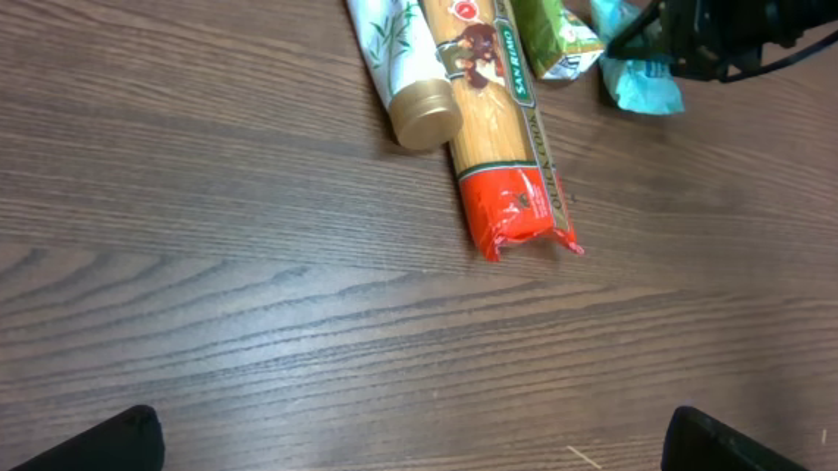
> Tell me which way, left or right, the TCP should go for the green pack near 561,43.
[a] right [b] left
a
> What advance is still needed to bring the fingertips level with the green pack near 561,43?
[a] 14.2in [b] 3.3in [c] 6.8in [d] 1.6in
a
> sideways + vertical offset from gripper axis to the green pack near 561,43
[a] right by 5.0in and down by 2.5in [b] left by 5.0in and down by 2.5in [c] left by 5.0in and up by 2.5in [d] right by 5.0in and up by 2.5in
d
